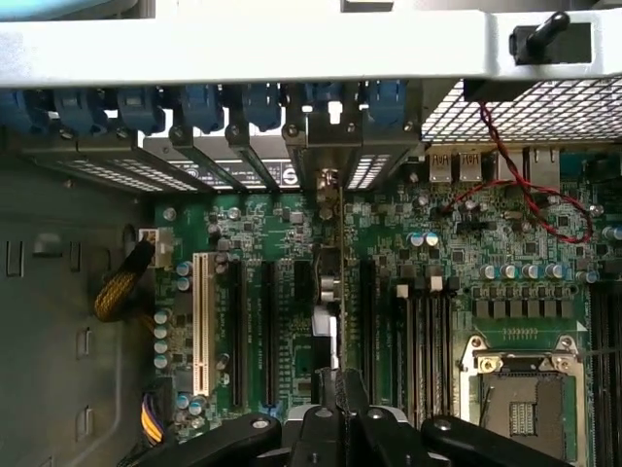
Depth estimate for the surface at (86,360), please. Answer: Estimated at 18.7 centimeters.
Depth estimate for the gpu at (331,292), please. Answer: Estimated at 18.7 centimeters.
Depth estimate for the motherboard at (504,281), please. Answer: Estimated at 24.0 centimeters.
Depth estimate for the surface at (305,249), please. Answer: Estimated at 24.5 centimeters.
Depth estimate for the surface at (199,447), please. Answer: Estimated at 8.9 centimeters.
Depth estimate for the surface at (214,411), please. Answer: Estimated at 24.2 centimeters.
